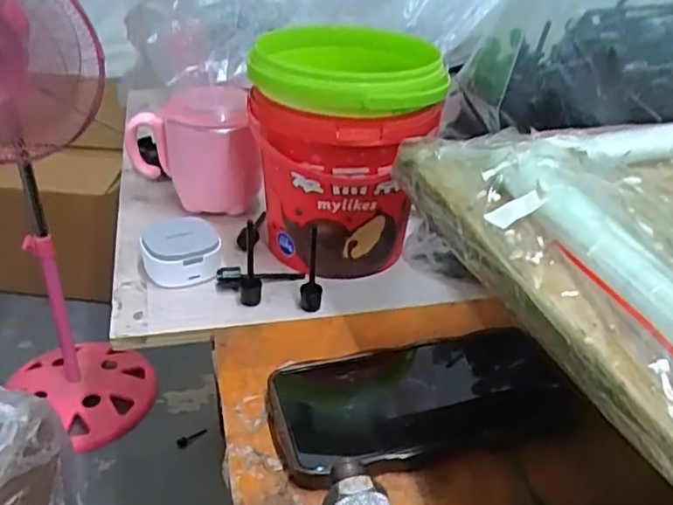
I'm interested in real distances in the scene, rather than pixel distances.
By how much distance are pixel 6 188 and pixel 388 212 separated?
1228 millimetres

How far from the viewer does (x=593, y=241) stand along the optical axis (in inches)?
9.44

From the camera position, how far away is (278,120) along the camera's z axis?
420 millimetres

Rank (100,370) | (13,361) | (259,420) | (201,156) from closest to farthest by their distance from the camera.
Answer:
(259,420) < (201,156) < (100,370) < (13,361)

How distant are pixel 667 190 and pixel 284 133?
0.741 ft

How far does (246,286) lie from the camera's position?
44.9cm

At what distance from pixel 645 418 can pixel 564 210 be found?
0.099 meters

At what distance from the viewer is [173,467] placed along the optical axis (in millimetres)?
1200

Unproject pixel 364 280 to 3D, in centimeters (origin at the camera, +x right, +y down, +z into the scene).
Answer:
(2.0, 2.0, 47.8)

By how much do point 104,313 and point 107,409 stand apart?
0.389m

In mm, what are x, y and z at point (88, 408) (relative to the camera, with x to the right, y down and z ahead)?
(-482, 304, 1258)

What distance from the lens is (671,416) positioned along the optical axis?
183 millimetres

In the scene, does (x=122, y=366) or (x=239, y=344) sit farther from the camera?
(x=122, y=366)

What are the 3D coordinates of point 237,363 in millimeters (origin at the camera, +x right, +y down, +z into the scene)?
(-60, 67, 390)

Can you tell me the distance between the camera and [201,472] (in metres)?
1.186

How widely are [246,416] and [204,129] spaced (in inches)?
9.27

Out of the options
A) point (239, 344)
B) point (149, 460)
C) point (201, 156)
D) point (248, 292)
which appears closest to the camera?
point (239, 344)

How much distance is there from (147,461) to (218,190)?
2.716ft

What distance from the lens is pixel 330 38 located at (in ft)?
1.570

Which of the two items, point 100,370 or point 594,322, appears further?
point 100,370

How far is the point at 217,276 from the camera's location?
45.9 cm

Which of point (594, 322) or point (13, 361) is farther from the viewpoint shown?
point (13, 361)

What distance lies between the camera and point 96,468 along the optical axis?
1.194 m
